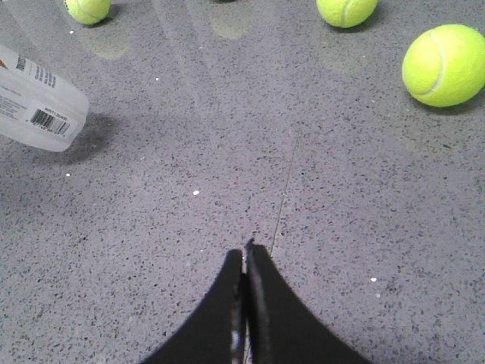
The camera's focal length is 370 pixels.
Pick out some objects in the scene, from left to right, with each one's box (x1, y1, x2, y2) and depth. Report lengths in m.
white bottle: [0, 45, 89, 152], 0.329 m
yellow-green tennis ball: [402, 24, 485, 107], 0.292 m

